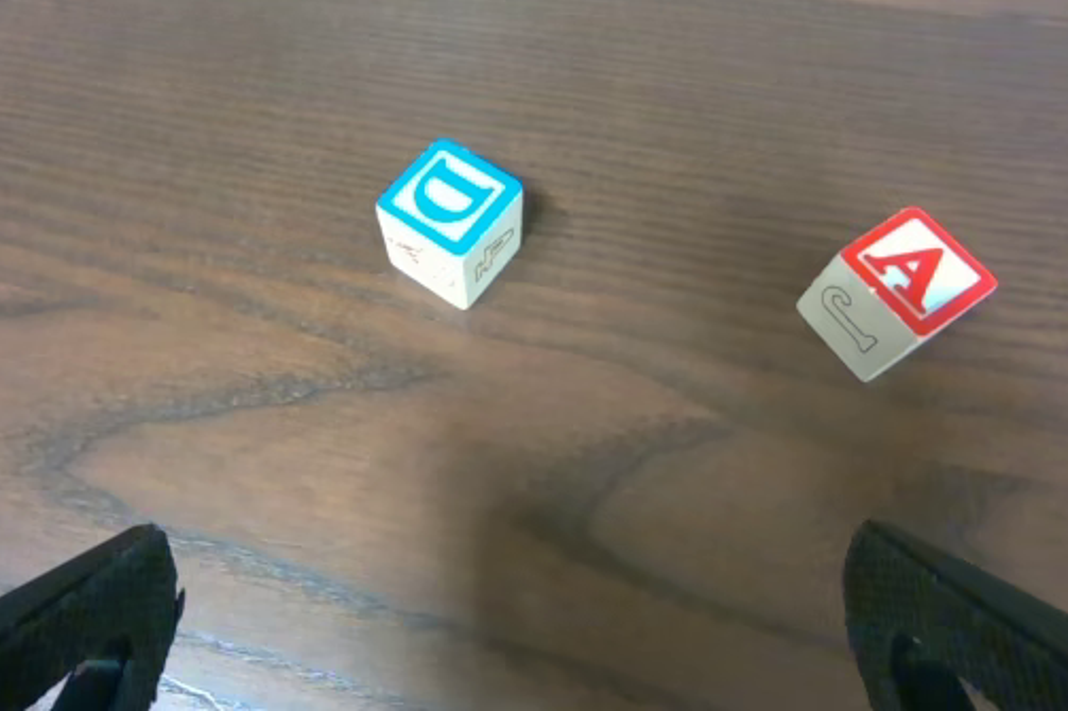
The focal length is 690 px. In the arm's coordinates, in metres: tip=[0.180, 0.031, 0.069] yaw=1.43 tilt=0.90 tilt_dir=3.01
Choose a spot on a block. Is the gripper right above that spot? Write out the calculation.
Block: pixel (903, 279)
Spot straight below the gripper: (501, 621)
Error right in the image ≈ 0.100 m
Error up in the image ≈ 0.078 m
Image right, in the arm's axes = (cos(yaw), sin(yaw)) = (cos(1.43), sin(1.43)) = (0.140, 0.990)
Image up, in the arm's axes = (-sin(yaw), cos(yaw)) = (-0.990, 0.140)
Move = error right · image right + error up · image up = 0.100 · (0.140, 0.990) + 0.078 · (-0.990, 0.140) = (-0.063, 0.110) m
Target = tip + move = (0.180, 0.031) + (-0.063, 0.110) = (0.117, 0.141) m
Length of the move = √((-0.063)² + 0.110²) = 0.127 m
Lined up (within 0.02 m)? 0.127 ≥ 0.02, so no
